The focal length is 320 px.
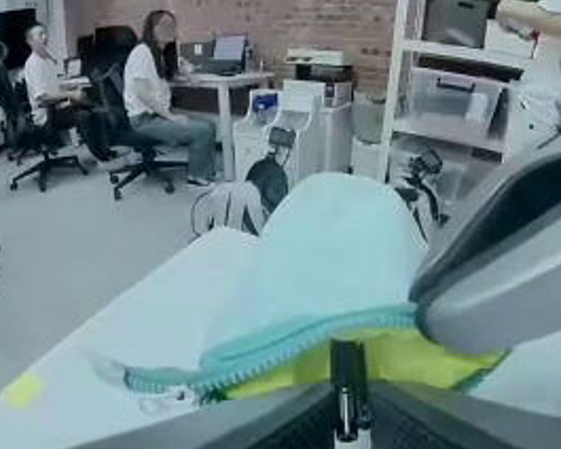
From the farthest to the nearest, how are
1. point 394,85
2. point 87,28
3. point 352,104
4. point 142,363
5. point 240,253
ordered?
point 87,28
point 352,104
point 394,85
point 240,253
point 142,363

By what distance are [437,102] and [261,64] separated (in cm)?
169.5

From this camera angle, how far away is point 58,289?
1384 mm

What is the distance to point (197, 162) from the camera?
223.7 centimetres

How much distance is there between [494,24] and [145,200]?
225.6cm

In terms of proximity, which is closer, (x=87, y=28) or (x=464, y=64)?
(x=464, y=64)

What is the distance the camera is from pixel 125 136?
209.2 cm

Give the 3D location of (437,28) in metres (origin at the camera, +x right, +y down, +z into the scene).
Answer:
(0.727, -0.976, 1.295)

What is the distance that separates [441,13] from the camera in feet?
4.06

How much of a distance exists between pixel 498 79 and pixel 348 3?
1181 mm

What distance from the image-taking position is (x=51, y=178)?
2600 millimetres

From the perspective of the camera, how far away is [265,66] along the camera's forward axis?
250.7 centimetres

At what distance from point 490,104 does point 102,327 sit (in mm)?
1542

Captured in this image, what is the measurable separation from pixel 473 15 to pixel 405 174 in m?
0.85

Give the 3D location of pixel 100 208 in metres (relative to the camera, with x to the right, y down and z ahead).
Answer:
(-1.202, -0.106, 2.066)

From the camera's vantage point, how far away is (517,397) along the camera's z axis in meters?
0.15

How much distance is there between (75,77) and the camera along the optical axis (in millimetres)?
3207

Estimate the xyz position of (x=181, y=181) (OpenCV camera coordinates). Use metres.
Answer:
(-0.742, -0.320, 2.381)

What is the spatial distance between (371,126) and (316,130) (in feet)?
1.26

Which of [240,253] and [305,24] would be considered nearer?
[240,253]

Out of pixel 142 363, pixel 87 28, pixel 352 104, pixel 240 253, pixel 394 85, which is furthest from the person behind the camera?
pixel 87 28

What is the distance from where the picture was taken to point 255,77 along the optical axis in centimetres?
229.1

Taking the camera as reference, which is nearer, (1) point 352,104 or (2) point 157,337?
(2) point 157,337
